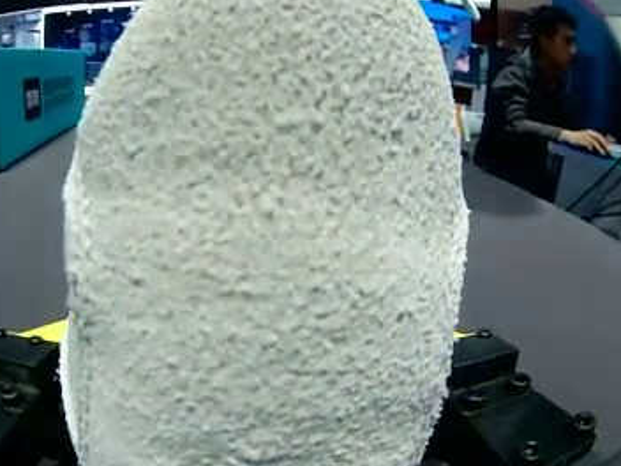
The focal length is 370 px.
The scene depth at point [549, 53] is 1.180 metres.
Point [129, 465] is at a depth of 0.045 metres.
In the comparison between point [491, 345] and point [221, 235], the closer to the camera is point [221, 235].
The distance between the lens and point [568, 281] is 0.216 metres.
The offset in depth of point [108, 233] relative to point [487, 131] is -1.327 metres.
